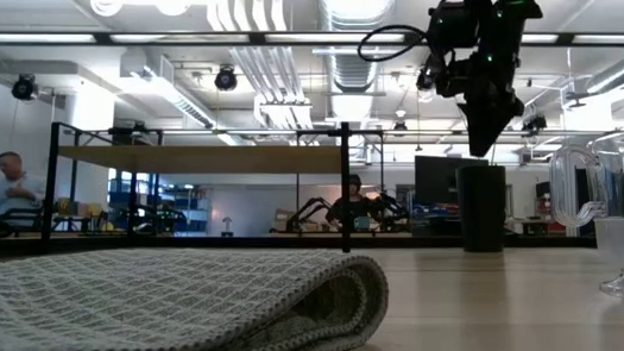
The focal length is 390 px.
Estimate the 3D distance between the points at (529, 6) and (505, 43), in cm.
5.3
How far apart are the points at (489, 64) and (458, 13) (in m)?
0.094
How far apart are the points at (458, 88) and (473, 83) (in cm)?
2.0
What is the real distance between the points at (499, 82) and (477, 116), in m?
0.052
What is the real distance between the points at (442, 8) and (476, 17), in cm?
6.0
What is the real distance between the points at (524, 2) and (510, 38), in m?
0.048
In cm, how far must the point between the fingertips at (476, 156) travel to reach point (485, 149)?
1.9
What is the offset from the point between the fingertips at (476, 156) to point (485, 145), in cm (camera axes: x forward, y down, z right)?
0.3, -1.6, 1.5
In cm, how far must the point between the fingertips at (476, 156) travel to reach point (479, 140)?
3.2
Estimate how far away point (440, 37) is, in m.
0.581
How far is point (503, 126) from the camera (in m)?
0.572
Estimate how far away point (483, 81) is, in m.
0.477
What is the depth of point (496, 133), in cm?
57.2
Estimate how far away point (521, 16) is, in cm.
52.6
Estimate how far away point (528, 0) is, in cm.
51.8
